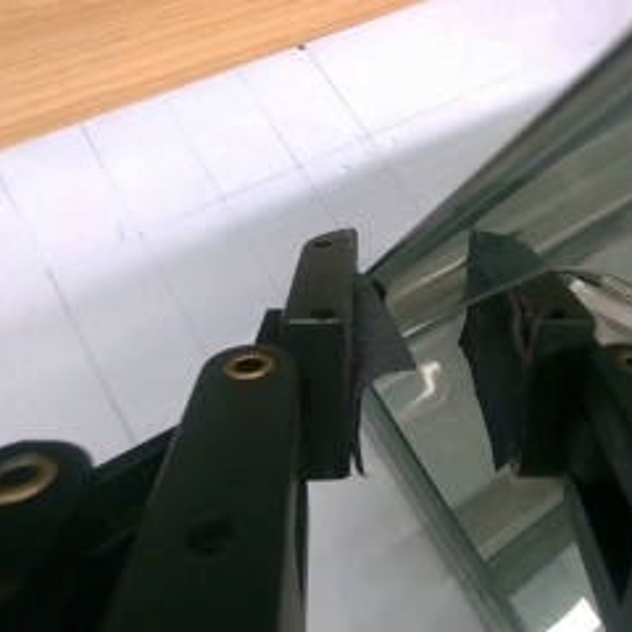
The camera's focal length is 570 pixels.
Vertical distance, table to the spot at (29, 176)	0 millimetres
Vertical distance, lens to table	181 millimetres
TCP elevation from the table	84 millimetres
